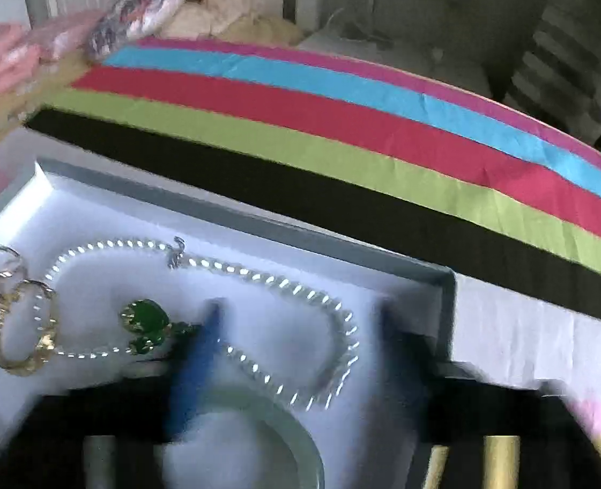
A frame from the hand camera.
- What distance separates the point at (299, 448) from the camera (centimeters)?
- 10.7 centimeters
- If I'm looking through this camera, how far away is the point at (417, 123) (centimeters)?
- 27.3 centimeters
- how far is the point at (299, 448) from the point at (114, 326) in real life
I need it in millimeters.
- 111 millimeters
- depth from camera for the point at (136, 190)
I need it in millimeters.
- 176 millimeters
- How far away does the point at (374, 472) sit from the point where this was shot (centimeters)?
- 11.4 centimeters
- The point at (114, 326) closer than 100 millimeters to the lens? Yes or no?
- No
